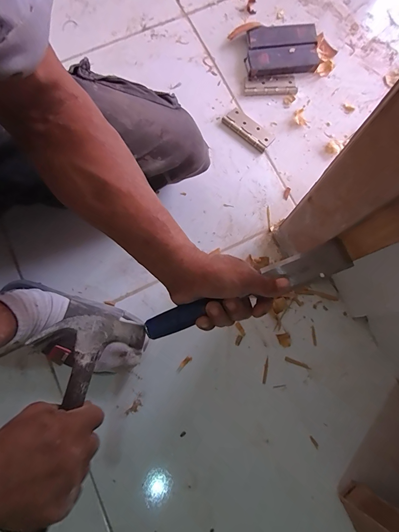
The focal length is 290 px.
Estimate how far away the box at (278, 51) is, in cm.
58.6
